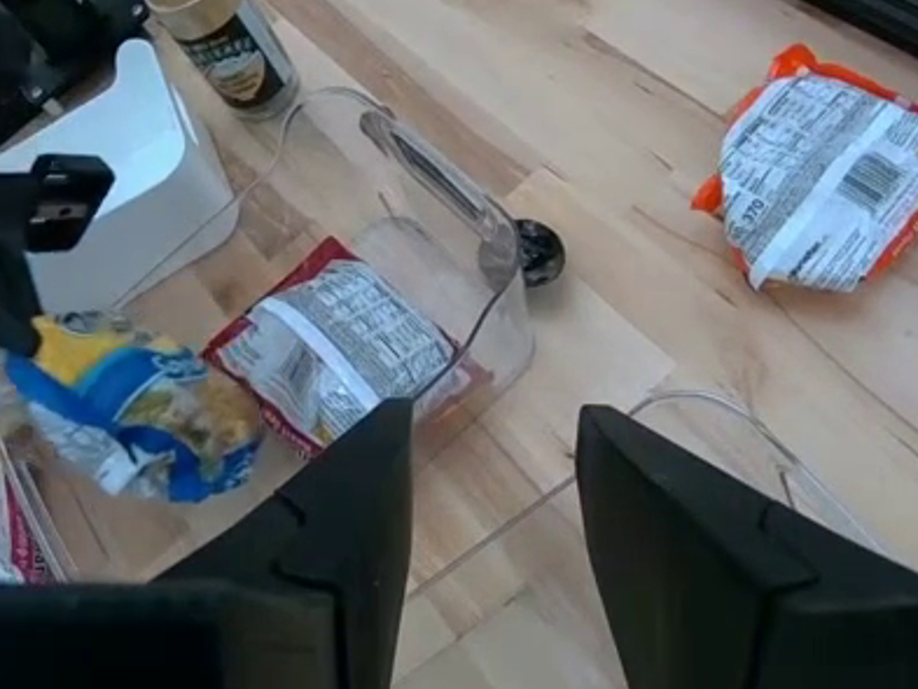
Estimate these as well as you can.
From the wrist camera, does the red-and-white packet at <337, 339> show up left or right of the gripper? Going by the photo, left.
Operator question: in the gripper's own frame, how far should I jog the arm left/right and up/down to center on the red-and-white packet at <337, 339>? It's 5.9 centimeters left and 10.1 centimeters down in the gripper's frame.
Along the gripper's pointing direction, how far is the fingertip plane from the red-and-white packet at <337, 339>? Close to 27.2 centimeters.
